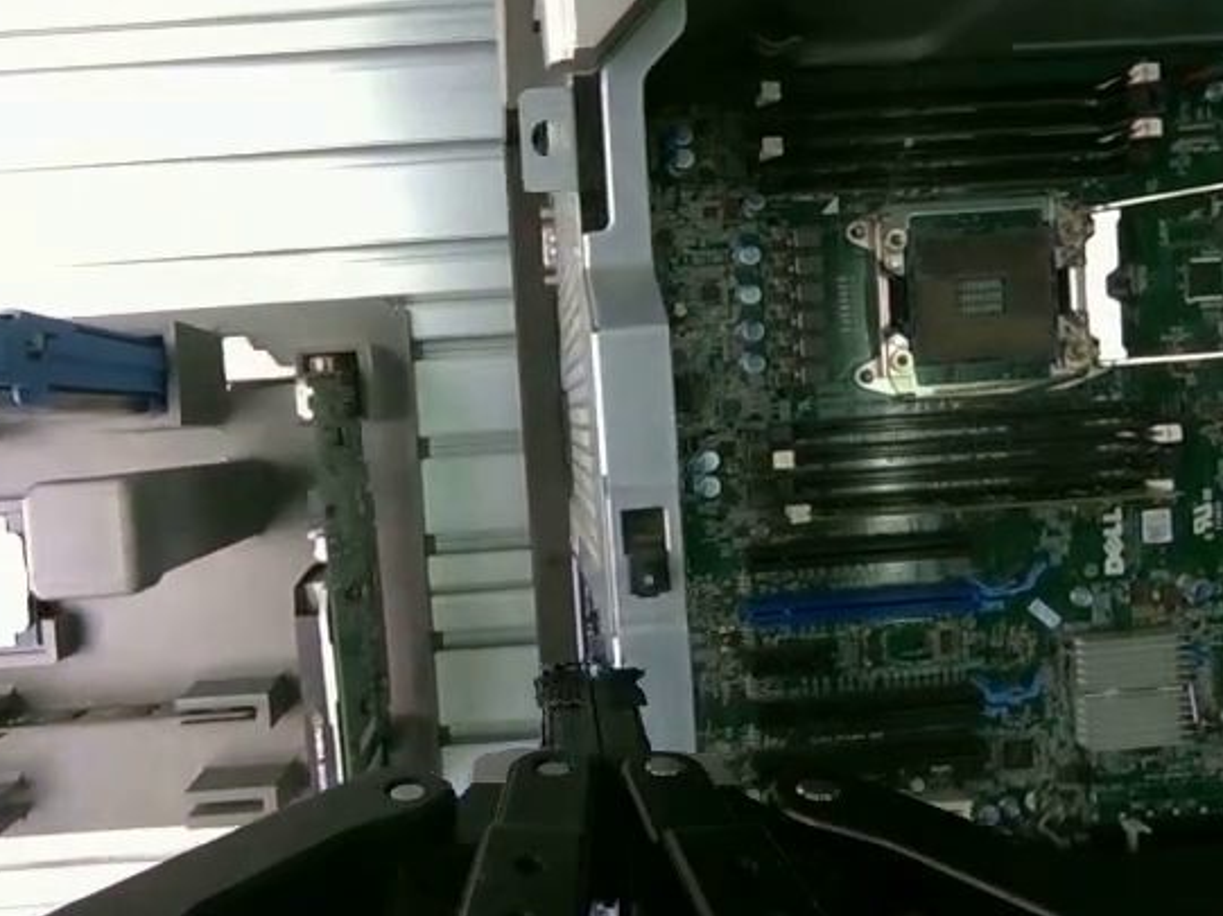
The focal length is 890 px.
With the gripper opened to 3 cm, will the silver bracket at (x=545, y=109) fit between the fingers?
=> Yep
Please tell me how long the silver bracket at (x=545, y=109) is.
=> 2.4 cm
What is the distance between the motherboard at (x=961, y=290) and the silver bracket at (x=545, y=109), measured point to point?
=> 21.3 cm
Of the motherboard at (x=961, y=290) and the silver bracket at (x=545, y=109), which is a longer way from the camera?
=> The motherboard
